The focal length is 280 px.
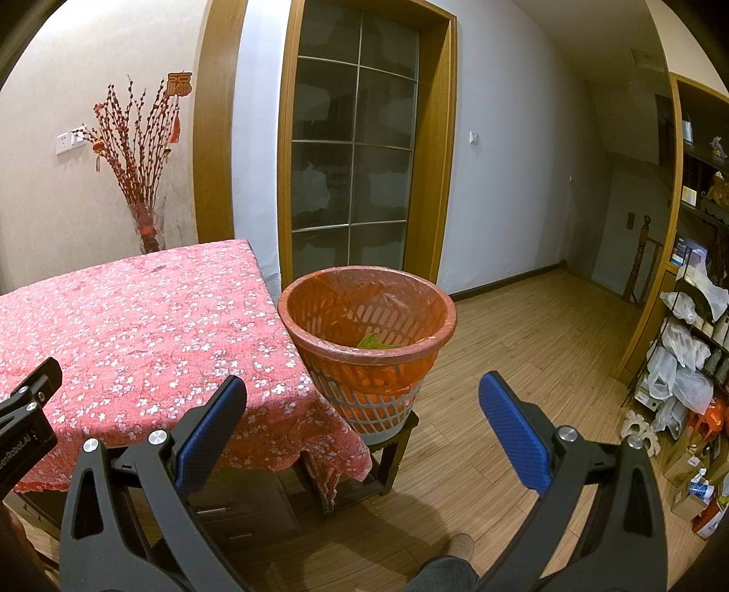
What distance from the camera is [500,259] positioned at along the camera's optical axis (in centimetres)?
224.1

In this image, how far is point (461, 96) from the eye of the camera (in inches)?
53.78

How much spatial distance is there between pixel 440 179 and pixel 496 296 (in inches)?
47.80

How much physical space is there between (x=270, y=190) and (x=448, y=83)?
4.045ft

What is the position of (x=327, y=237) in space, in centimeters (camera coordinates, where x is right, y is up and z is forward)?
(-21.3, 36.1, 166.7)

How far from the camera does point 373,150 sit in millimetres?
1563

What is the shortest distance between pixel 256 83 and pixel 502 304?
7.398 feet

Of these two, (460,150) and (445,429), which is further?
(460,150)

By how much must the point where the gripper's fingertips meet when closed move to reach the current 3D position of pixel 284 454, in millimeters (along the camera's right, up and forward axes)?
(-86, -133, 131)

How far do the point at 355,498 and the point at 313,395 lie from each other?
0.733 meters

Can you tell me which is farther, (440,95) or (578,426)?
(440,95)

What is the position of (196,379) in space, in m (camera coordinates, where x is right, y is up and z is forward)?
(-0.172, -0.085, 0.245)

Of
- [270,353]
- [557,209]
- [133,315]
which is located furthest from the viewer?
[557,209]

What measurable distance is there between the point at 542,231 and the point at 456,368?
2.100 m

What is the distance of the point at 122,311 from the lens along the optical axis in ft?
1.103

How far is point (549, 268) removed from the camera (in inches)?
116.78

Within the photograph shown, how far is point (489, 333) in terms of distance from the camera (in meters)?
1.736

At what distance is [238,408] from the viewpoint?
0.098 metres

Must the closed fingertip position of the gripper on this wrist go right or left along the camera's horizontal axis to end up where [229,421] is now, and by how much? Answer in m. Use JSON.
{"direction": "left", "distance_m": 0.051}

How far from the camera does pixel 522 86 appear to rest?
1.567 metres

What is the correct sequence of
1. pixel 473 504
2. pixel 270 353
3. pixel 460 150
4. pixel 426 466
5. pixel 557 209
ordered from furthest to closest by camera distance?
pixel 557 209 → pixel 460 150 → pixel 426 466 → pixel 473 504 → pixel 270 353

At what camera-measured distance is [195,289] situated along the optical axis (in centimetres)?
42.5

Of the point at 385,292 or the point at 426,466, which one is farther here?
the point at 426,466

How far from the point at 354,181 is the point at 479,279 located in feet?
4.247

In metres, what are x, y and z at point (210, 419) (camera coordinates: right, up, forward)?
(-0.051, -0.041, 0.077)

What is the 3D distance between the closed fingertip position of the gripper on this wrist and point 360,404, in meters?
0.289

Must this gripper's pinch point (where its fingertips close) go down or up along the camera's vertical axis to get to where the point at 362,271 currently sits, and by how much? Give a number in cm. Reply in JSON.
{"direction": "up", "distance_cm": 8.7}
